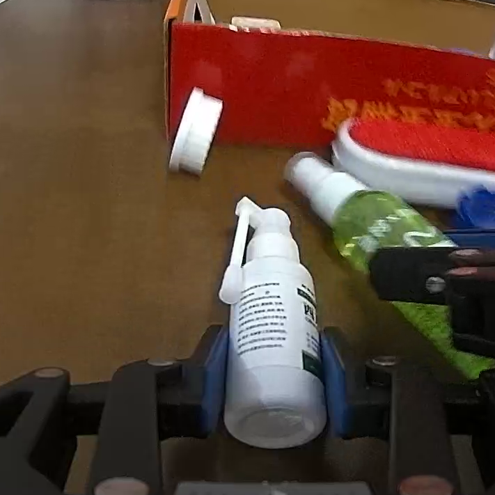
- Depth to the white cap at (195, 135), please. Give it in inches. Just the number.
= 9.3
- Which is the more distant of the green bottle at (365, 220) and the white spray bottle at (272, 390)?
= green bottle
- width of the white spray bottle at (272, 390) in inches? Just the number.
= 1.0
